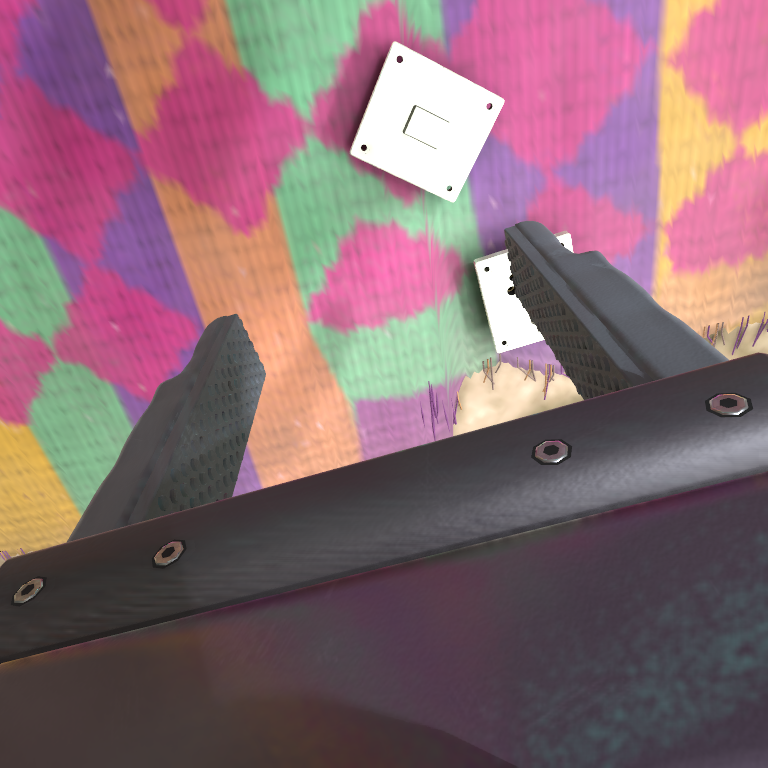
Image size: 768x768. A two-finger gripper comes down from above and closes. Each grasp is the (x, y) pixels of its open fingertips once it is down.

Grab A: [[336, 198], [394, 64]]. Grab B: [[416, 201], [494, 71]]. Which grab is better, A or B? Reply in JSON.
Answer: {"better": "B", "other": "finger_hits_object"}

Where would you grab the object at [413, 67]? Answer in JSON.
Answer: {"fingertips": [[348, 86], [490, 157]]}

